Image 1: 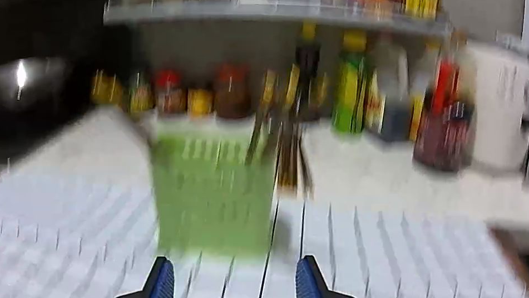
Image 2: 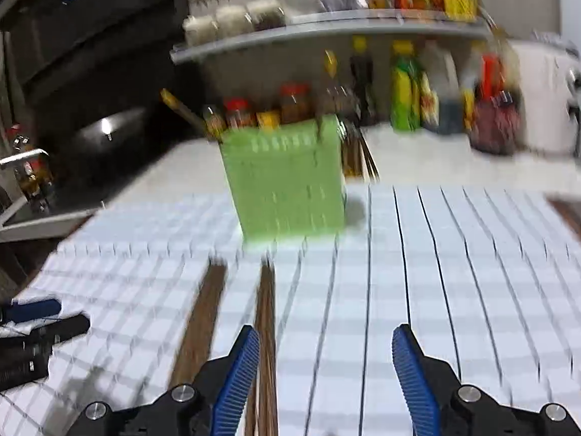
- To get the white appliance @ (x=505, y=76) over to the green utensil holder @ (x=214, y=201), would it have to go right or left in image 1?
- Left.
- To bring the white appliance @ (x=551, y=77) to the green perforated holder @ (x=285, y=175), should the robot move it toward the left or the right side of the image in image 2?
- Left.
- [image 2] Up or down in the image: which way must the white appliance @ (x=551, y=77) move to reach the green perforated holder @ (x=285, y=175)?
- Down.
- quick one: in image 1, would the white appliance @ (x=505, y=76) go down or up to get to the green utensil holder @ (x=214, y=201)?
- Down.
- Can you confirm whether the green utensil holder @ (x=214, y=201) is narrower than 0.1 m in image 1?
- Nope.
